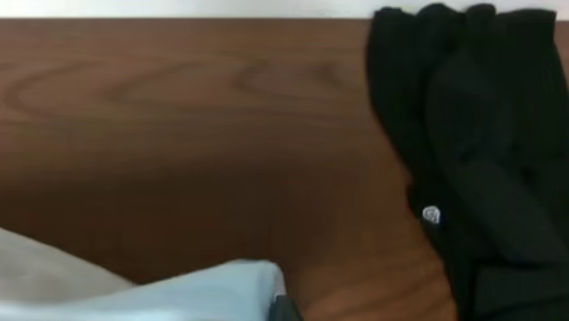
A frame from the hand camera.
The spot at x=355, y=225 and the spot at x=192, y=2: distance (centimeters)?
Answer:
I'd say 30.5 cm.
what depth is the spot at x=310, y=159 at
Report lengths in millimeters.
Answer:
About 470 mm.
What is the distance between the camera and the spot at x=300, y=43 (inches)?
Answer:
21.1 in.
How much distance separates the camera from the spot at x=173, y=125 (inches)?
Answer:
It's roughly 18.6 in from the lens.
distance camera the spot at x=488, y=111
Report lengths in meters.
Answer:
About 0.455 m.
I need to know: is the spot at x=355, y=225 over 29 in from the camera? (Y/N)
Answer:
N
